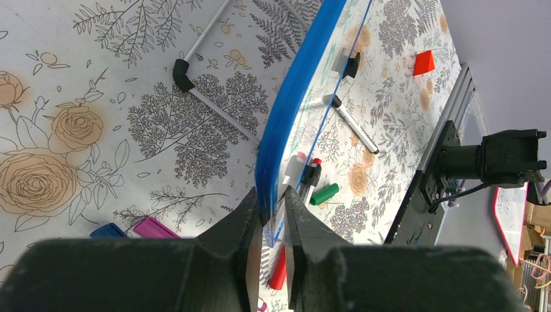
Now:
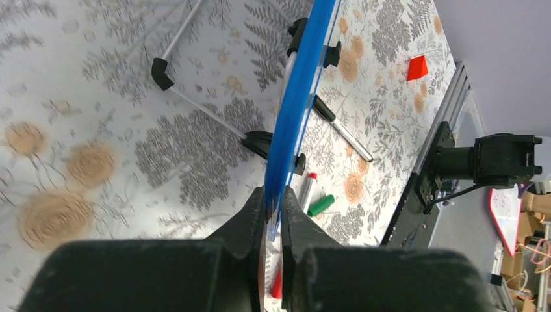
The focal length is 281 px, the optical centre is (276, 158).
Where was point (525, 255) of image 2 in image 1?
[524, 269]
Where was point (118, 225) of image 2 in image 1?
[105, 194]
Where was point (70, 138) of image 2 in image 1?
[55, 93]
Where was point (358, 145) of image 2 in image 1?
[364, 135]
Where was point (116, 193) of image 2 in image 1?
[105, 159]
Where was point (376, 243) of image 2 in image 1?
[380, 240]
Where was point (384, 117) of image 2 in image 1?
[390, 110]
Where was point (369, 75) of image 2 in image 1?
[375, 66]
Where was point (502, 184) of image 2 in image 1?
[511, 182]
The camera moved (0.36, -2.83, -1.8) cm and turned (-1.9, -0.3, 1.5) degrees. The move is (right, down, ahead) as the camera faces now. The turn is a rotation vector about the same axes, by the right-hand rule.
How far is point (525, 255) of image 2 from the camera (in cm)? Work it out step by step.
Same point in image 1: (524, 269)
Lens distortion: small
With the camera's turn undone = (524, 269) rotated by (1.9, 0.3, -1.5) degrees = (526, 252)
Disparity in y = 252 - 255 = -3 px, too small to triangulate
Depth by eye ≈ 324.6 cm
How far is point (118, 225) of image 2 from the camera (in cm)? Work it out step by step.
Same point in image 1: (105, 194)
Lens distortion: small
With the camera's turn undone = (105, 194) rotated by (1.9, 0.3, -1.5) degrees = (109, 189)
Disparity in y = 189 - 225 = -36 px
Pixels from centre = 189 - 158 = 31 px
Depth = (focal length × move down - pixels from centre × move ahead) / disparity = (281 × (-2.83) - 31 × (-1.8)) / (-36) = (-795.23 - (-55.8)) / (-36) = -739.43 / (-36) = 20.5 cm
